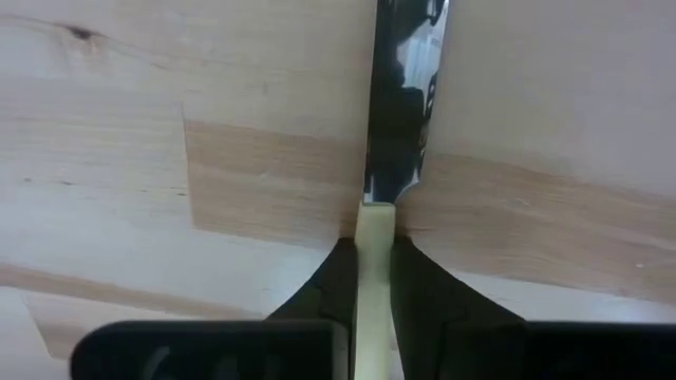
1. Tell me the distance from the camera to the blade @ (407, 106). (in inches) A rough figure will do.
Looks like 3 inches.
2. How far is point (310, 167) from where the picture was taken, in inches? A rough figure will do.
3 inches or so.
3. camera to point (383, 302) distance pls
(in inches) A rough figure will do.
Its depth is about 4 inches.
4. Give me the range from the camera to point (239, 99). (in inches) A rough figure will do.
That's 3 inches.
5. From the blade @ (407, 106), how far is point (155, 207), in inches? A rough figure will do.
I get 3 inches.
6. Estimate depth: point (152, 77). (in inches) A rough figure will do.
It's about 3 inches away.
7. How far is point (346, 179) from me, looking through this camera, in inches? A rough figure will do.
Around 3 inches.
